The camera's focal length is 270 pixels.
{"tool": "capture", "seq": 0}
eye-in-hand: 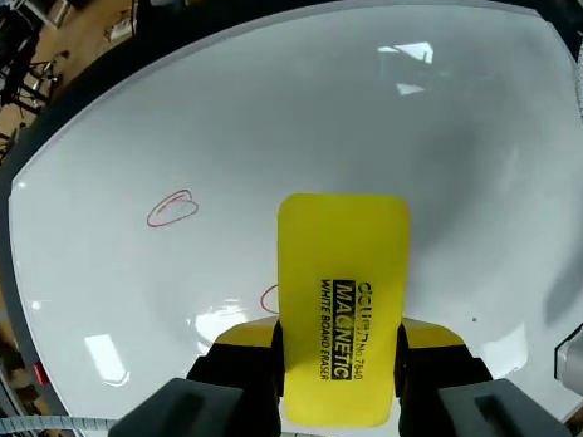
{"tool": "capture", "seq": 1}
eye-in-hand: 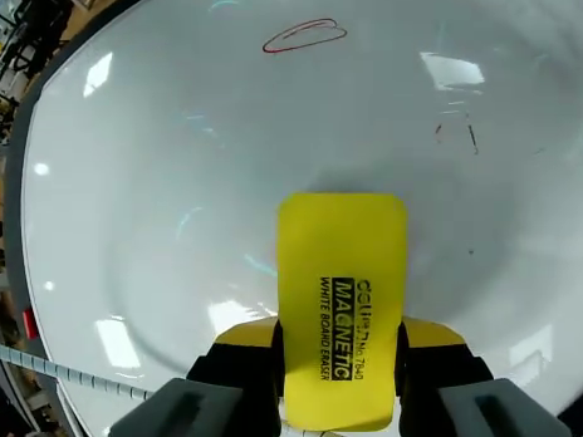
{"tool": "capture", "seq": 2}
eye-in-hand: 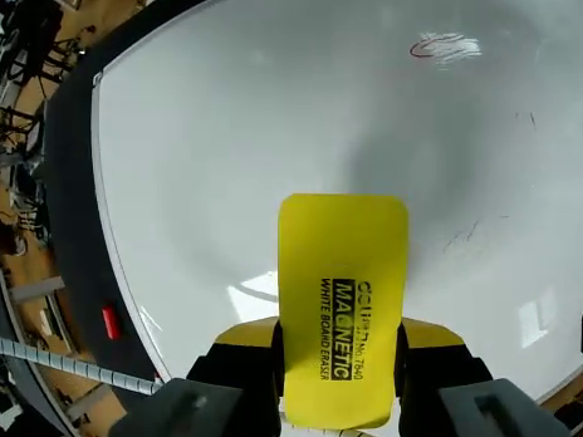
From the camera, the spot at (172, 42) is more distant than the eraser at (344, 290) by 0.135 metres.
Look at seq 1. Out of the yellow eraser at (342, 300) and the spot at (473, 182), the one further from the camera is the spot at (473, 182).
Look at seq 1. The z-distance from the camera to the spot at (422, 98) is 0.117 metres.
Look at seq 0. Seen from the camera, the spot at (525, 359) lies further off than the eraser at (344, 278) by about 0.061 metres.
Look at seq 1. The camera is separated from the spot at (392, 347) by 0.085 metres.
